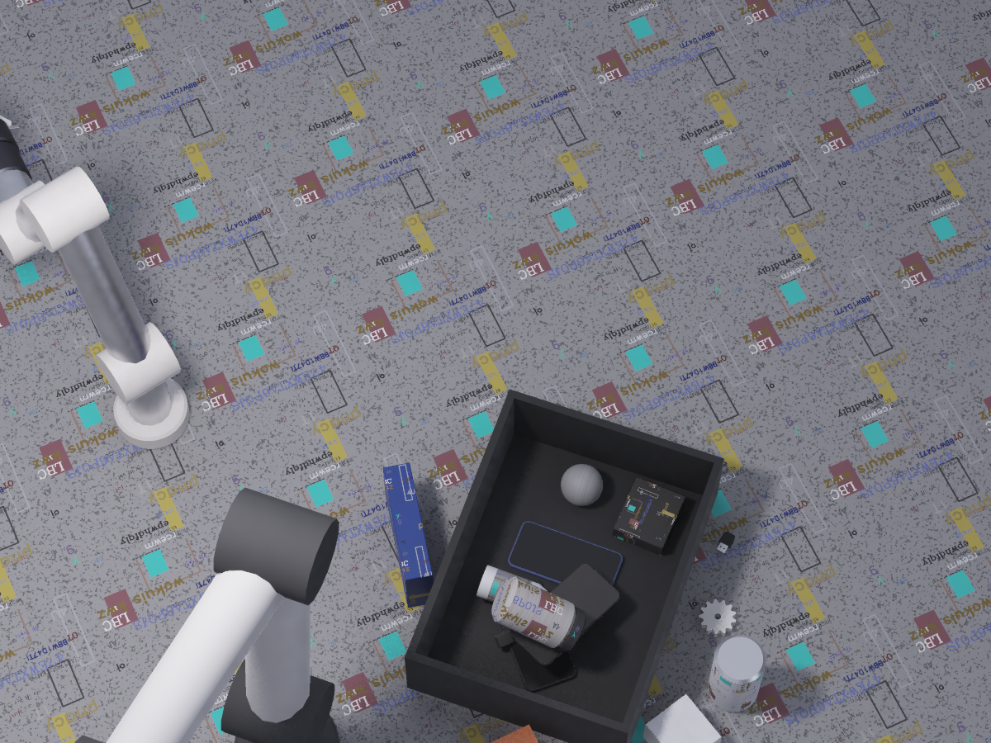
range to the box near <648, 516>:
3.7 metres.
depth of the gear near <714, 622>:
3.6 metres.
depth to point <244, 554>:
3.0 metres.
